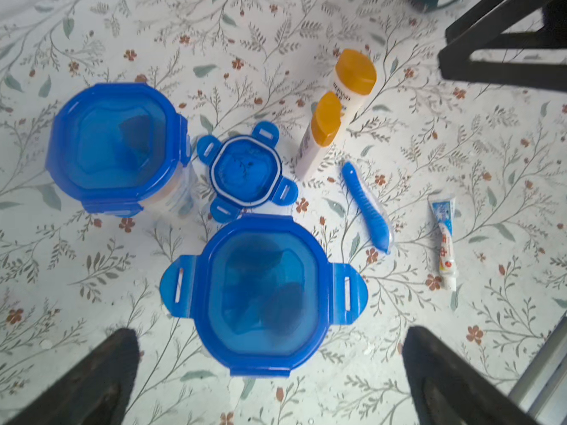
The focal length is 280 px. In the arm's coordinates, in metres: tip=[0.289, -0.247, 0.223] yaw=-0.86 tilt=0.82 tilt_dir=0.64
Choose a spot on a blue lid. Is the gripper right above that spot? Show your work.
Blue lid: at (263, 299)
Where the gripper would land: (270, 321)
Gap right in the image ≈ -0.004 m
Gap up in the image ≈ 0.011 m
Image right, in the arm's axes = (cos(yaw), sin(yaw)) = (cos(-0.86), sin(-0.86)) = (0.652, -0.758)
Image up, in the arm's axes = (-sin(yaw), cos(yaw)) = (0.758, 0.652)
Move = gap right × image right + gap up × image up = -0.004 × (0.652, -0.758) + 0.011 × (0.758, 0.652) = (0.006, 0.010) m
Target = tip + move = (0.289, -0.247) + (0.006, 0.010) = (0.295, -0.237) m
Length of the move = √(0.006² + 0.010²) = 0.012 m
Lined up (within 0.02 m)? 0.012 < 0.02, so yes
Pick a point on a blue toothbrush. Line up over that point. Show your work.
Blue toothbrush: at (382, 234)
Where the gripper would land: (270, 321)
Gap right in the image ≈ 0.129 m
Gap up in the image ≈ 0.071 m
Image right, in the arm's axes = (cos(yaw), sin(yaw)) = (cos(-0.86), sin(-0.86)) = (0.652, -0.758)
Image up, in the arm's axes = (-sin(yaw), cos(yaw)) = (0.758, 0.652)
Move = gap right × image right + gap up × image up = 0.129 × (0.652, -0.758) + 0.071 × (0.758, 0.652) = (0.138, -0.051) m
Target = tip + move = (0.289, -0.247) + (0.138, -0.051) = (0.427, -0.298) m
Length of the move = √(0.138² + (-0.051)²) = 0.147 m
Lined up before moving (within 0.02 m)? 0.147 ≥ 0.02, so no
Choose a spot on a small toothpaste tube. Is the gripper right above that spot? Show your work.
Small toothpaste tube: at (441, 202)
Where the gripper would land: (270, 321)
Gap right in the image ≈ 0.206 m
Gap up in the image ≈ 0.106 m
Image right, in the arm's axes = (cos(yaw), sin(yaw)) = (cos(-0.86), sin(-0.86)) = (0.652, -0.758)
Image up, in the arm's axes = (-sin(yaw), cos(yaw)) = (0.758, 0.652)
Move = gap right × image right + gap up × image up = 0.206 × (0.652, -0.758) + 0.106 × (0.758, 0.652) = (0.215, -0.087) m
Target = tip + move = (0.289, -0.247) + (0.215, -0.087) = (0.504, -0.334) m
Length of the move = √(0.215² + (-0.087)²) = 0.232 m
Lined up (within 0.02 m)? 0.232 ≥ 0.02, so no
